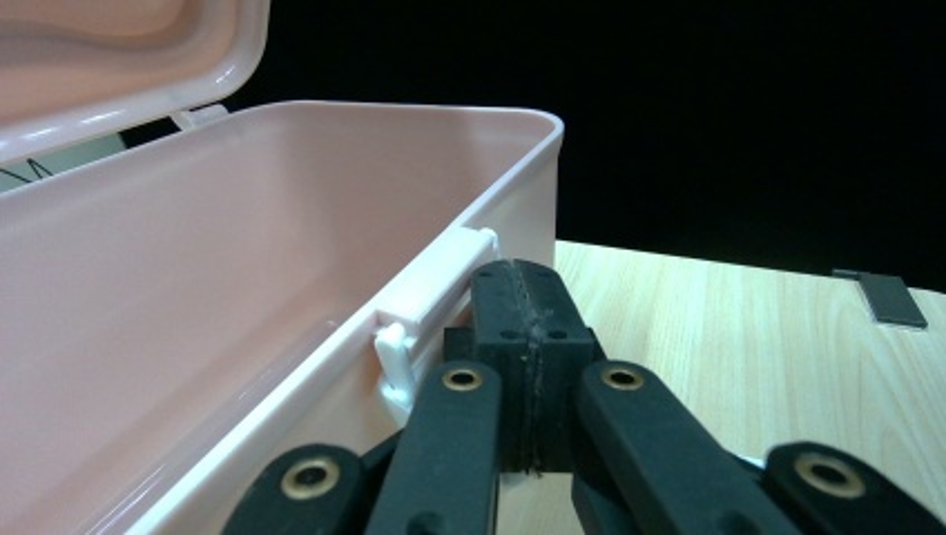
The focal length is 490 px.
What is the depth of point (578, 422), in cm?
7.2
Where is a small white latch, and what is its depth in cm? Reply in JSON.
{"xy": [425, 295], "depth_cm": 8.0}
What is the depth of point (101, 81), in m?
0.191
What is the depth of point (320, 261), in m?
0.279
